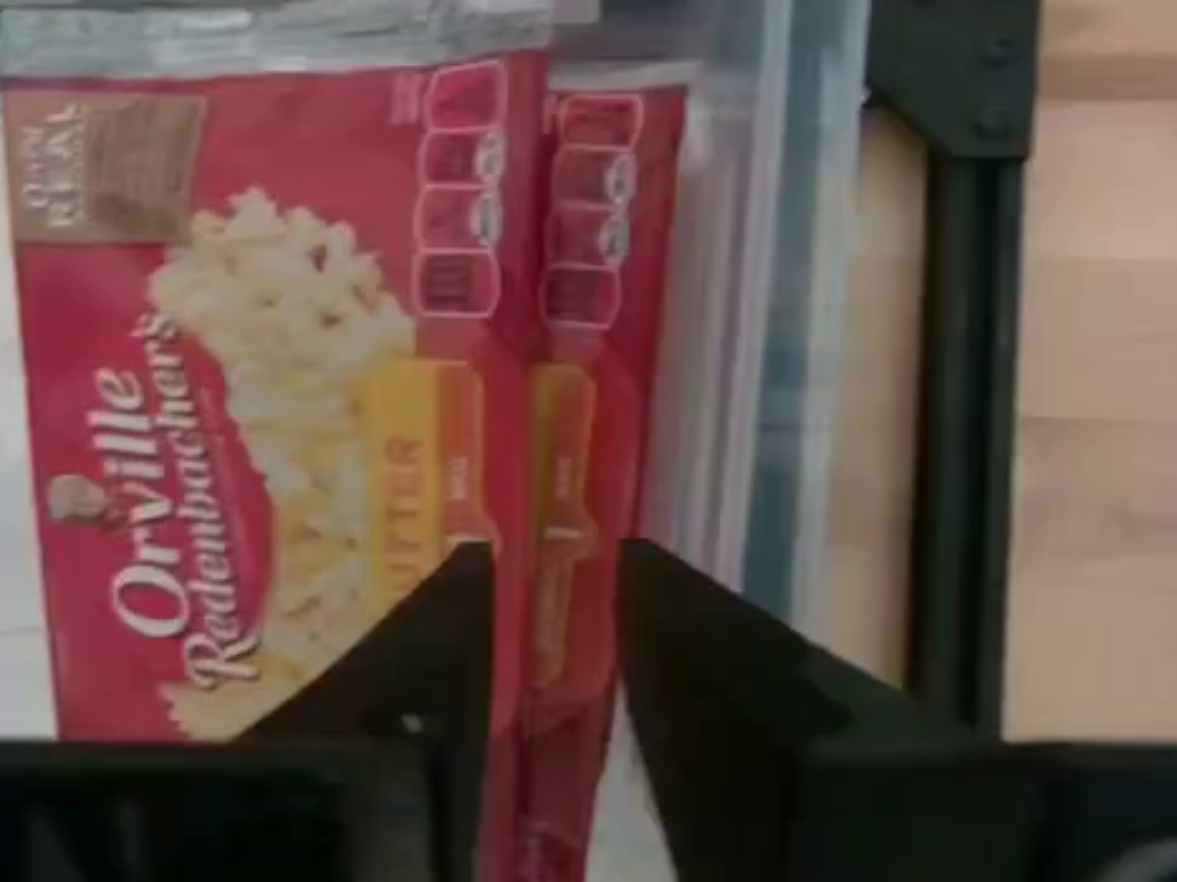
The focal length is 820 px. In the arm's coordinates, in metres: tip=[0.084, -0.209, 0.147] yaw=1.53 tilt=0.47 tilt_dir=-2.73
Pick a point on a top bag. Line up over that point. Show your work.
Top bag: pixel (266, 405)
Where the gripper would land: (572, 550)
Error right in the picture ~ -0.055 m
Error up in the picture ~ 0.025 m
Picture right, in the arm's axes = (cos(yaw), sin(yaw)) = (cos(1.53), sin(1.53)) = (0.041, 0.999)
Picture up, in the arm's axes = (-sin(yaw), cos(yaw)) = (-0.999, 0.041)
Move = error right * picture right + error up * picture up = -0.055 * (0.041, 0.999) + 0.025 * (-0.999, 0.041) = (-0.027, -0.054) m
New position = tip + move = (0.084, -0.209) + (-0.027, -0.054) = (0.057, -0.263) m
Distance to move = sqrt((-0.027)**2 + (-0.054)**2) = 0.060 m
Lined up to begin with (within 0.02 m)? 0.060 >= 0.02, so no
